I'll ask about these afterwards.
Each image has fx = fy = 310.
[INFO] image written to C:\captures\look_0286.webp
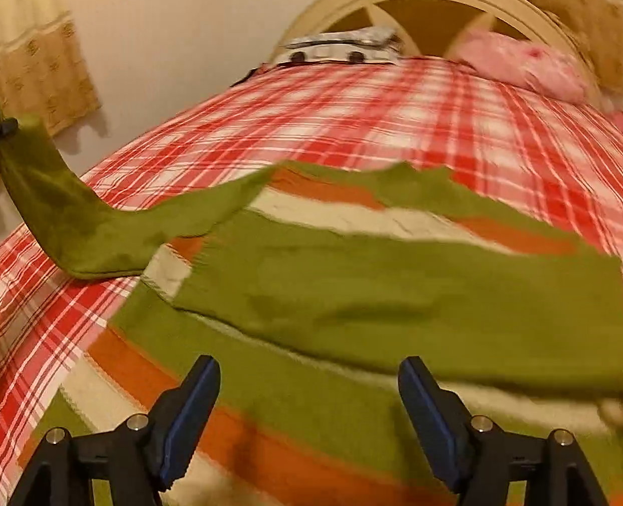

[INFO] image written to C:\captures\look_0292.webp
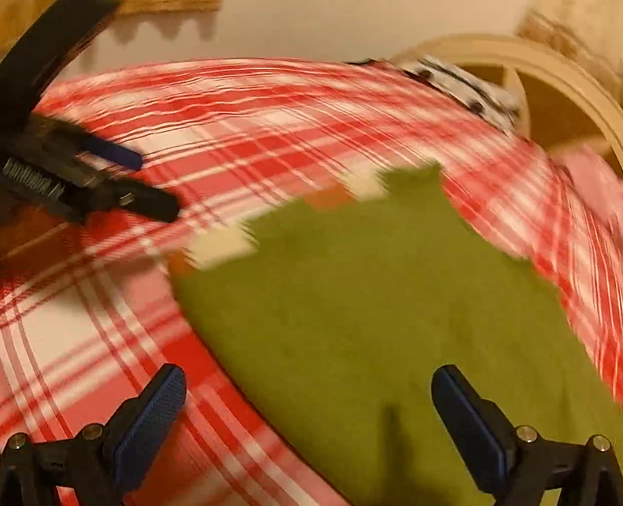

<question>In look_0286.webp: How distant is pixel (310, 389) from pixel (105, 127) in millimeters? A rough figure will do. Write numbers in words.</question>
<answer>One thousand eight hundred nine millimetres.</answer>
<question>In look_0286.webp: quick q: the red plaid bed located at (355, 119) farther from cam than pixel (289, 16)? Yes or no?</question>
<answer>No.</answer>
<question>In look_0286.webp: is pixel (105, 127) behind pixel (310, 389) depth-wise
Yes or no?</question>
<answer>Yes.</answer>
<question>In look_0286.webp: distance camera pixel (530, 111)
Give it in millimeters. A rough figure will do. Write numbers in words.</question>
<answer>Five hundred eighty-five millimetres.</answer>
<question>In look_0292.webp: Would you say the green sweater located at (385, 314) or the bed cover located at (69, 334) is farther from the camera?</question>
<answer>The green sweater.</answer>
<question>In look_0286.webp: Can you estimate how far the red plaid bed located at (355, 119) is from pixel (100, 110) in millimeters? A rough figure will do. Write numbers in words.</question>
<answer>One thousand five hundred twenty-eight millimetres.</answer>
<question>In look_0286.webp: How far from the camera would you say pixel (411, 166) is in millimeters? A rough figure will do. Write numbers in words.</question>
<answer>Three hundred twenty-five millimetres.</answer>
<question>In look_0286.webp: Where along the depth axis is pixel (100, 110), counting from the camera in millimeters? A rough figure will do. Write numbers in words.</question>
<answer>One thousand two hundred fifty-eight millimetres.</answer>
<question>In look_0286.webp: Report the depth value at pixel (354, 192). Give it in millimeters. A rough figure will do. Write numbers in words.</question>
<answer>Three hundred thirteen millimetres.</answer>
